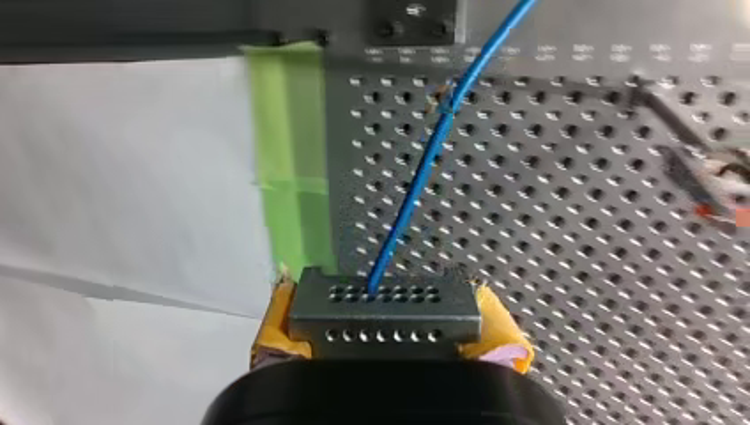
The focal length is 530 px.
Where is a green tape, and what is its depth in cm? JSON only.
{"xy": [287, 82], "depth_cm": 34.3}
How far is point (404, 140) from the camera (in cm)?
34.3
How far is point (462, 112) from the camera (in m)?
0.33
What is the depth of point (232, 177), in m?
0.38
